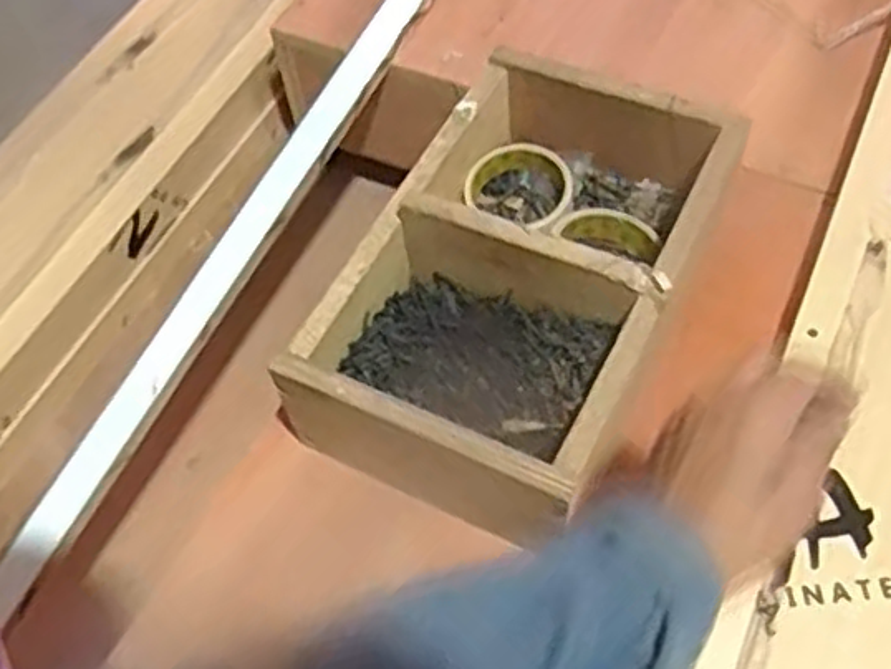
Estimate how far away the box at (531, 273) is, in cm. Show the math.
Opposite edges: (602, 77), (396, 489)
True size: about 35.2 cm
Size in the image = sqrt((602 - 396)^2 + (489 - 77)^2) = 461 px
Focal length: about 950 px
Distance = focal length * true size / size in the image = 950 * 35.2 / 461 = 72.5 cm
